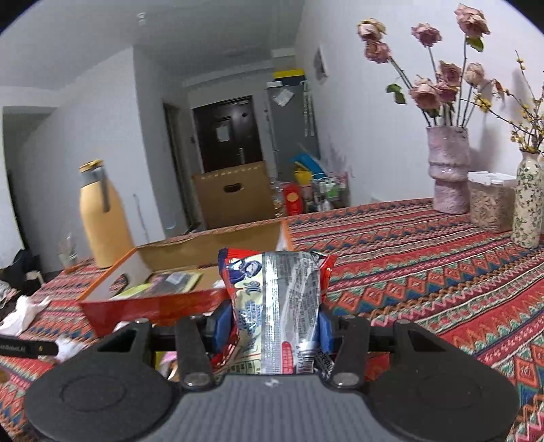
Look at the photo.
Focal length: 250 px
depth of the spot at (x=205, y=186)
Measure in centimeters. 120
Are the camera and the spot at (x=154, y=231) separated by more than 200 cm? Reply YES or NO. YES.
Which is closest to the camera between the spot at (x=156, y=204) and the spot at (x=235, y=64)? spot at (x=156, y=204)
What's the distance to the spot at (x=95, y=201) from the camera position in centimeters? 56
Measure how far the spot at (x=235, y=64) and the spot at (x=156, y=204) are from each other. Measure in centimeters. 290
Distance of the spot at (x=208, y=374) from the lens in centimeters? 6
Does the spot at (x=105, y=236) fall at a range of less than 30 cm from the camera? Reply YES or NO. NO.
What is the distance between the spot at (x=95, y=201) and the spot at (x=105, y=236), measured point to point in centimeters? 10
